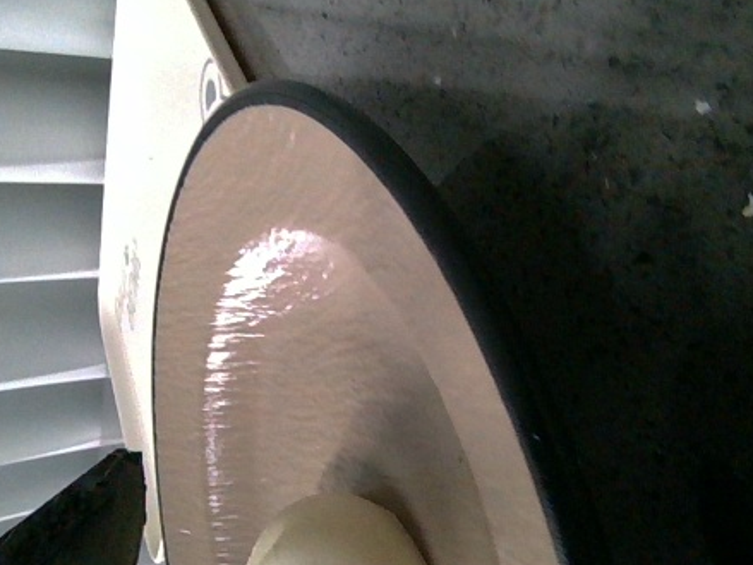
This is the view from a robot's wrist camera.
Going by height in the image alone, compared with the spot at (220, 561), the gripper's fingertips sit higher.
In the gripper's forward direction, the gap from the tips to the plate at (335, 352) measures 7.5cm.
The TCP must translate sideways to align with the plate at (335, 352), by 1.2cm left.
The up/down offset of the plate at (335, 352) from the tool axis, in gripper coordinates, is 2.8cm down.
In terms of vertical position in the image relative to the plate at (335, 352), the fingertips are further down.
